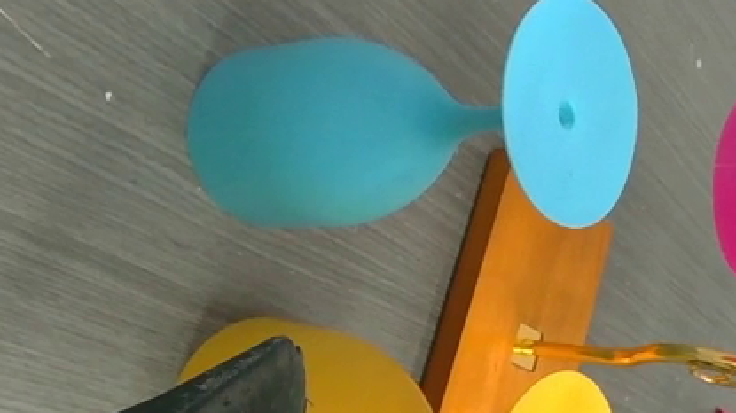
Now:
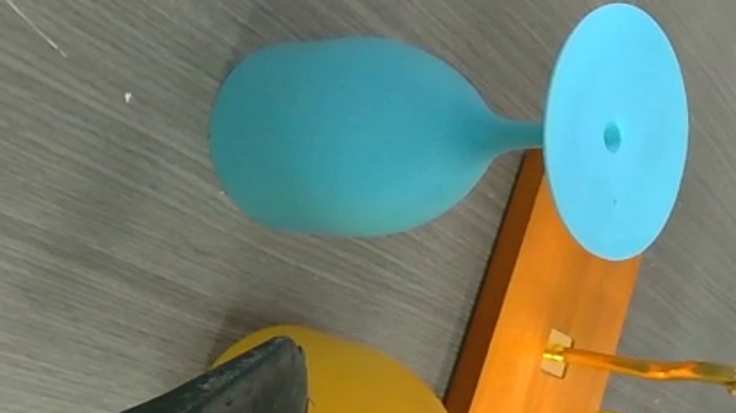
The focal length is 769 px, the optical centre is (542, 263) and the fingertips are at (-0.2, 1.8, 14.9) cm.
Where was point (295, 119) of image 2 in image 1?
[269, 113]
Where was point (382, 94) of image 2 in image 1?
[351, 87]
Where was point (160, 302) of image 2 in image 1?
[142, 292]
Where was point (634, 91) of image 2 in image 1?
[584, 71]
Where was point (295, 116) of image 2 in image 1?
[269, 110]
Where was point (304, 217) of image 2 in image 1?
[278, 207]
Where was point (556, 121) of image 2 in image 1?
[513, 99]
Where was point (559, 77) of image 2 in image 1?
[514, 56]
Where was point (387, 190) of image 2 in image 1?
[358, 178]
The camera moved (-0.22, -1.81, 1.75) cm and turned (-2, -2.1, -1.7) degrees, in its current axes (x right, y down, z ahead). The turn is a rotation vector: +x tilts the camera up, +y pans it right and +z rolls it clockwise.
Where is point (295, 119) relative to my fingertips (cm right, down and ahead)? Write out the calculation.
Match in image 1: (269, 113)
Lens distortion: small
Without the rotation = (269, 113) rotated by (2, 2.1, 1.7) degrees = (303, 79)
Disparity in y = 79 - 119 = -40 px
Pixels from centre = 79 - 263 = -184 px
Depth = (focal length × move down - pixels from centre × move ahead) / disparity = (769 × (-1.81) - (-184) × 1.75) / (-40) = (-1391.89 - (-322)) / (-40) = -1069.89 / (-40) = 26.7 cm
Right of the camera = (x - centre x) × depth / focal length = (295 - 542) × 26.7 / 769 = -8.6 cm
Down from the camera = (y - centre y) × depth / focal length = (119 - 263) × 26.7 / 769 = -5.0 cm
From the fingertips = (right, down, depth) - fingertips = (-8.6, -5.0, 26.7) - (-0.2, 1.8, 14.9) = (-8.4, -6.8, 11.8) cm
Between the fingers? no
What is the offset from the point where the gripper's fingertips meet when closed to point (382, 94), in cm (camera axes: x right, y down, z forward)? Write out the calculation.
Match in image 1: (351, 87)
Lens distortion: small
Without the rotation = (351, 87) rotated by (2, 2.1, 1.7) degrees = (385, 55)
Disparity in y = 55 - 94 = -39 px
Pixels from centre = 55 - 263 = -208 px
Depth = (focal length × move down - pixels from centre × move ahead) / disparity = (769 × (-1.81) - (-208) × 1.75) / (-39) = (-1391.89 - (-364)) / (-39) = -1027.89 / (-39) = 26.4 cm
Right of the camera = (x - centre x) × depth / focal length = (382 - 542) × 26.4 / 769 = -5.5 cm
Down from the camera = (y - centre y) × depth / focal length = (94 - 263) × 26.4 / 769 = -5.8 cm
From the fingertips = (right, down, depth) - fingertips = (-5.5, -5.8, 26.4) - (-0.2, 1.8, 14.9) = (-5.3, -7.6, 11.5) cm
Between the fingers? no
